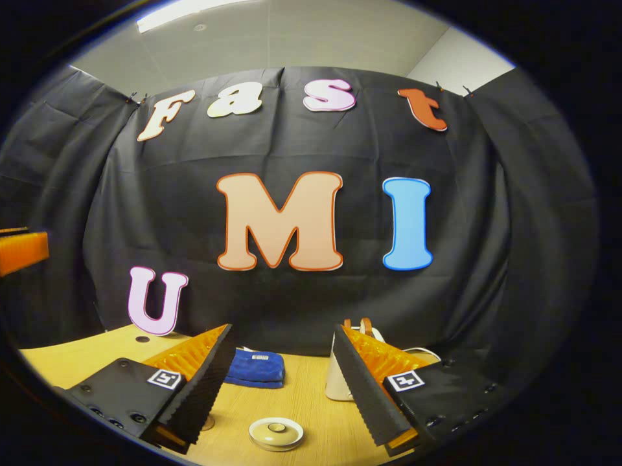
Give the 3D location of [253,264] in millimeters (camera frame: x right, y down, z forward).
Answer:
(-169, 104, 582)

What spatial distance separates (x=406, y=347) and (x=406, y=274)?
0.282m

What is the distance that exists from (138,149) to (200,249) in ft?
2.121

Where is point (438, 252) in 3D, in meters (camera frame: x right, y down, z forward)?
(0.388, 0.061, 0.536)

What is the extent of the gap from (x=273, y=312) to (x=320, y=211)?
14.68 inches

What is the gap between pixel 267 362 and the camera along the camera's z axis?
451mm

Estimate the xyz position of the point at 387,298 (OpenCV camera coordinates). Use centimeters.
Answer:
(22.9, 21.4, 55.5)

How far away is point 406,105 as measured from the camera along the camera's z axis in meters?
0.638

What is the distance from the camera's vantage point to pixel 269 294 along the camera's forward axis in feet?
1.920

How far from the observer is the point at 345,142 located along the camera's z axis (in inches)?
23.99

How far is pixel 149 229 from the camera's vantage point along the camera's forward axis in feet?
1.928

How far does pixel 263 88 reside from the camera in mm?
640

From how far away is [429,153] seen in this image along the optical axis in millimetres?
594

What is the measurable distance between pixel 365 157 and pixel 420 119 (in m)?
0.375

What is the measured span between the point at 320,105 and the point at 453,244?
2.347ft

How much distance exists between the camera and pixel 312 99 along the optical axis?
0.659 metres

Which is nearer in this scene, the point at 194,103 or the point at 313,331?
the point at 313,331

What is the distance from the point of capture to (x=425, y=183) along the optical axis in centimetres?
56.9

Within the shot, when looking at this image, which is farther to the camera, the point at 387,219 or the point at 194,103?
the point at 194,103

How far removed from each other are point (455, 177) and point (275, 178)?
617 mm

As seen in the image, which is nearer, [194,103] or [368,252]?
[368,252]
